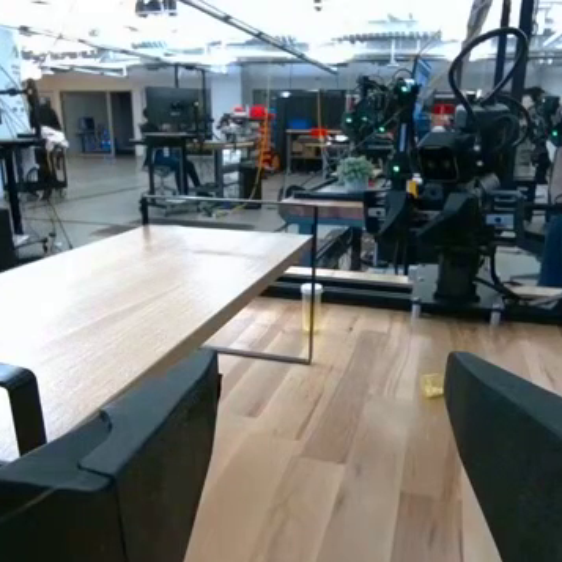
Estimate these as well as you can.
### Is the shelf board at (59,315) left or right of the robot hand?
Left!

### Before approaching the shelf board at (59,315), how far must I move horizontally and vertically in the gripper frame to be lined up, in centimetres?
14.5 cm to the left, 5.7 cm down.

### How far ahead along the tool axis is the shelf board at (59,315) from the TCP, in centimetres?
Roughly 16.7 cm.

